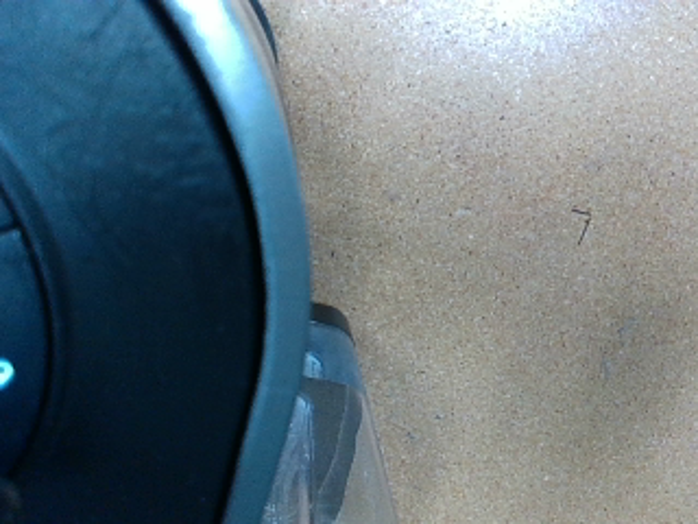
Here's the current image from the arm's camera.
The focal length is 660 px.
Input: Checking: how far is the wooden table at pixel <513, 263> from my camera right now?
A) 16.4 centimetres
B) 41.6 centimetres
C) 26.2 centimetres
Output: B
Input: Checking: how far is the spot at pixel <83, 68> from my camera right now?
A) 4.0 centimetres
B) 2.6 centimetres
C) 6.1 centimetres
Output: C
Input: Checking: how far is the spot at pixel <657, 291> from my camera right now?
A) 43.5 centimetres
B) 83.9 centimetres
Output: A
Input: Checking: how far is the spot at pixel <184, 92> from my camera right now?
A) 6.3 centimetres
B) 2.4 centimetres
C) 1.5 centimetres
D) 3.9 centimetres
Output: A
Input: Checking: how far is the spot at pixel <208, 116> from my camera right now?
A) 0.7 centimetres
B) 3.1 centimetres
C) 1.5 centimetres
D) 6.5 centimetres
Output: D
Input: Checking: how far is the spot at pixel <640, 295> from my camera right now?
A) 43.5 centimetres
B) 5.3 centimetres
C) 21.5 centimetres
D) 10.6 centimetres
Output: A
